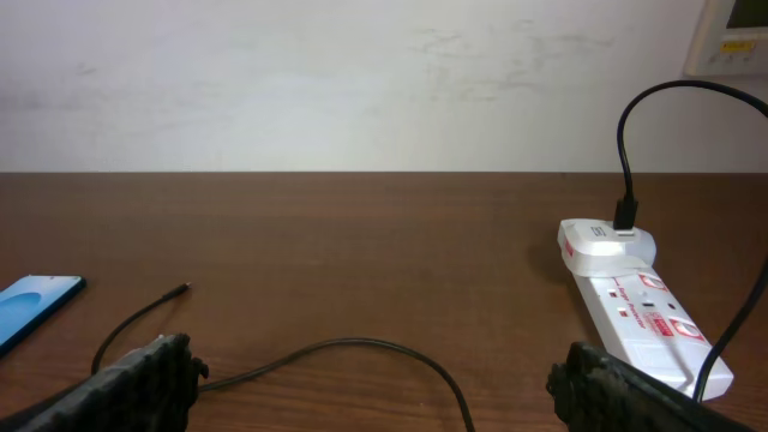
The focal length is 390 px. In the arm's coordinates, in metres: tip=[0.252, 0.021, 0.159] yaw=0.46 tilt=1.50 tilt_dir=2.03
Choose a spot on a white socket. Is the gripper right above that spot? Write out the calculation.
White socket: pixel (642, 305)
Going straight down, the gripper lands: below the image
Gap right in the image ≈ 0.200 m
Gap up in the image ≈ 0.170 m
Image right, in the arm's axes = (cos(yaw), sin(yaw)) = (cos(0.46), sin(0.46)) = (0.896, 0.444)
Image up, in the arm's axes = (-sin(yaw), cos(yaw)) = (-0.444, 0.896)
Move = gap right × image right + gap up × image up = 0.200 × (0.896, 0.444) + 0.170 × (-0.444, 0.896) = (0.104, 0.241) m
Goal = tip + move = (0.252, 0.021) + (0.104, 0.241) = (0.356, 0.262) m
Length of the move = √(0.104² + 0.241²) = 0.262 m
Lined up (within 0.02 m)? 0.262 ≥ 0.02, so no
